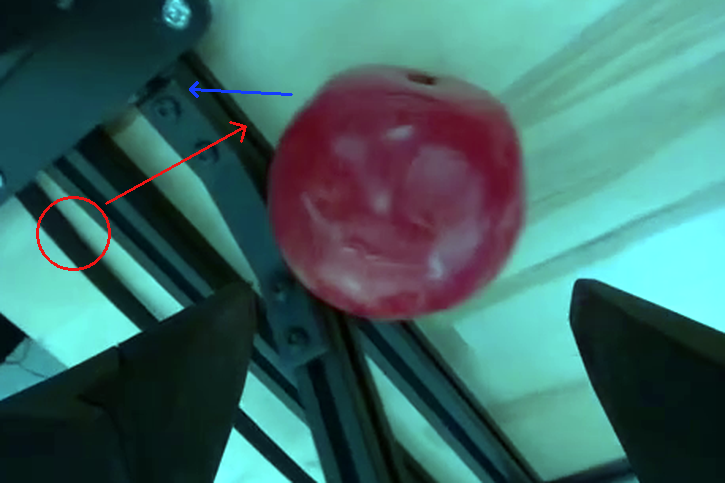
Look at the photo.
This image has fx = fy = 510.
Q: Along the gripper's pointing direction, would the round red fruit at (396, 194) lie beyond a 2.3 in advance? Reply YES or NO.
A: NO
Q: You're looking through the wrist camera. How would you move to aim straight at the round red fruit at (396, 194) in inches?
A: 0.1 in left, 0.5 in up
